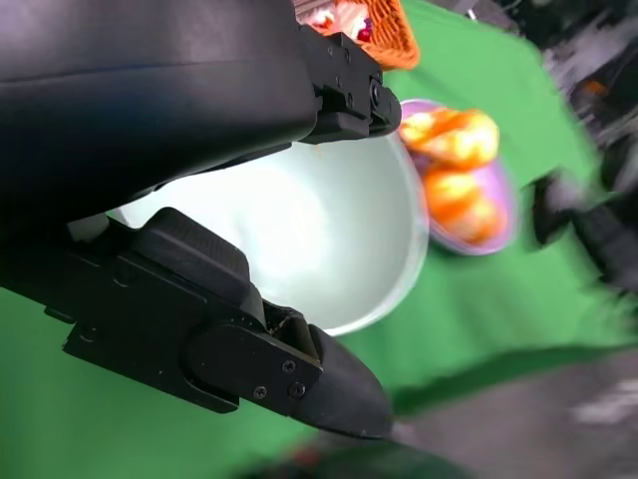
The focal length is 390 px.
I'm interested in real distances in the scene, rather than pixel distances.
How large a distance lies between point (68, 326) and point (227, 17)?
8.92 inches

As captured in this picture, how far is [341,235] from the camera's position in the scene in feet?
1.071

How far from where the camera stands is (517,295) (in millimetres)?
445

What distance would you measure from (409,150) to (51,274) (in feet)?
1.312

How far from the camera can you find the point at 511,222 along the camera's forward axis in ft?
1.499

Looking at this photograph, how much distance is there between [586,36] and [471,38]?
226.7 cm

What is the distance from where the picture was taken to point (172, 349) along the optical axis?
0.080m

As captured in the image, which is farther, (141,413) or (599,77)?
(599,77)

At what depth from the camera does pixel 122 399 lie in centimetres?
22.2

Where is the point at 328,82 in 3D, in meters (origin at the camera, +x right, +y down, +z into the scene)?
(0.001, -0.039, 0.098)

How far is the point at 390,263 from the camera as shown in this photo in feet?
0.946

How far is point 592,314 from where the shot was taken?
50.7 centimetres

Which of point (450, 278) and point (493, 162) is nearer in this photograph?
point (450, 278)

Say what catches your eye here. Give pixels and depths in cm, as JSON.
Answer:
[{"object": "bread", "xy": [454, 135], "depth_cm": 39.0}, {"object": "bowl", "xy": [319, 230], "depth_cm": 33.2}]

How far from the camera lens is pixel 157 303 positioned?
0.247ft

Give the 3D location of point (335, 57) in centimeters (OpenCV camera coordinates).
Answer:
(0.2, -4.7, 10.1)

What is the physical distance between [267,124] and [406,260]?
0.230 meters

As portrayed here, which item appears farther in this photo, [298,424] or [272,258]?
[272,258]
